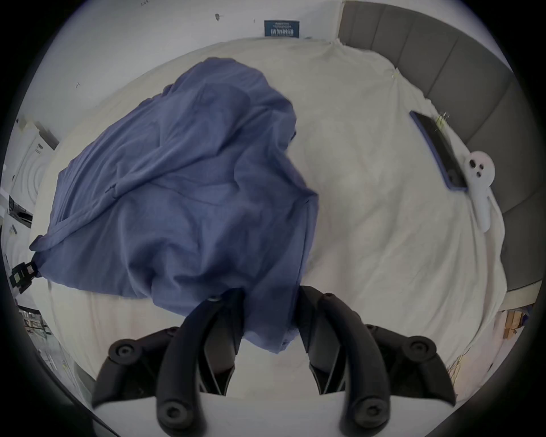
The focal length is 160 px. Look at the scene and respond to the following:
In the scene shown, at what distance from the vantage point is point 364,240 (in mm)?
123

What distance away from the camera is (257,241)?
0.127 m

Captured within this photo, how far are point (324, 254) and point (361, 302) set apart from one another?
52 millimetres

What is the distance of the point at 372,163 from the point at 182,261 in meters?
0.209

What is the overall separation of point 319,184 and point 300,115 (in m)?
0.098

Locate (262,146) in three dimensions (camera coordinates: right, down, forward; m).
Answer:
(-0.011, -0.070, 0.147)

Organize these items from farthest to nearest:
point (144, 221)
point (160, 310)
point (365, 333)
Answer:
point (144, 221) → point (160, 310) → point (365, 333)

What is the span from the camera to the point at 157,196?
14.0cm

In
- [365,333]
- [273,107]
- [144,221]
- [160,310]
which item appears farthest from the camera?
[273,107]

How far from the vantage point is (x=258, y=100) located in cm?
17.3

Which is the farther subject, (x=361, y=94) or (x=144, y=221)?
(x=361, y=94)

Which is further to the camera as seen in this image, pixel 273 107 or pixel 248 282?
pixel 273 107

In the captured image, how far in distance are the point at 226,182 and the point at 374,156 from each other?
16.1 centimetres

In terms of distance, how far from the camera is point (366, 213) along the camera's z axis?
13.0 centimetres

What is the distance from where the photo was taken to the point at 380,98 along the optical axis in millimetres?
187

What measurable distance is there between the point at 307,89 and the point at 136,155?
0.266 m

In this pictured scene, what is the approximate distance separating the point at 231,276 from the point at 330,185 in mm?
116

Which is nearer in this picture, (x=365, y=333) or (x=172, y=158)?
(x=365, y=333)

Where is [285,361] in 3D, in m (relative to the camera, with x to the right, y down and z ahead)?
(0.010, 0.115, 0.097)

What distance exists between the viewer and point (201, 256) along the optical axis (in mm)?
121

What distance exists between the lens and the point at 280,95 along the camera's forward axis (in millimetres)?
176

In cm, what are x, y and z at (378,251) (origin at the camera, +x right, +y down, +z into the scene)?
(9.0, 2.8, 11.9)

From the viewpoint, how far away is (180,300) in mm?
110
